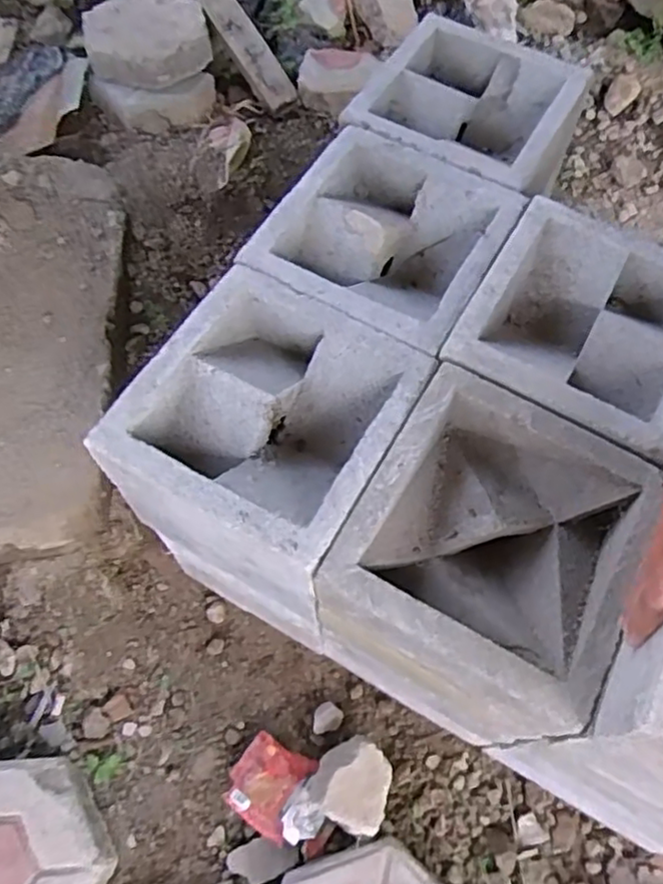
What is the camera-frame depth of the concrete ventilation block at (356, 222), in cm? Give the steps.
Edges: (287, 194), (478, 286)
True size across the view ~ 19.8 cm
Size in the image = sqrt((478 - 287)**2 + (286 - 194)**2) = 212 px
Focal length ~ 680 px
Depth = focal length * true size / size in the image = 680 * 19.8 / 212 = 63.5 cm
